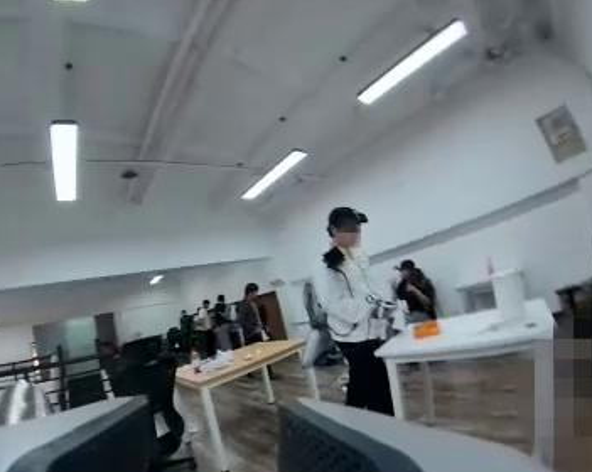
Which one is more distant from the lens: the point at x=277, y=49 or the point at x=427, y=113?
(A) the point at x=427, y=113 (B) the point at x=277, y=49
A
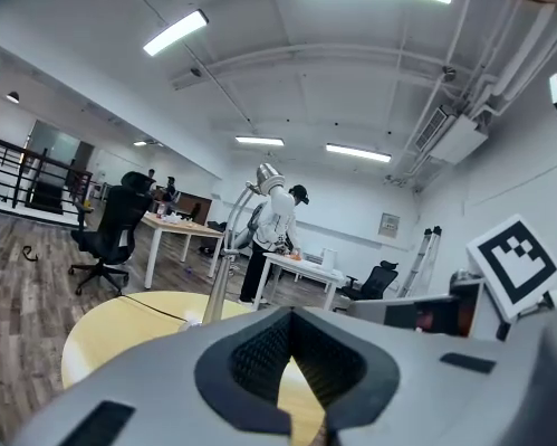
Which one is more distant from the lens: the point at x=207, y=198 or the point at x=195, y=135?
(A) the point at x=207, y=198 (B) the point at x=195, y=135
A
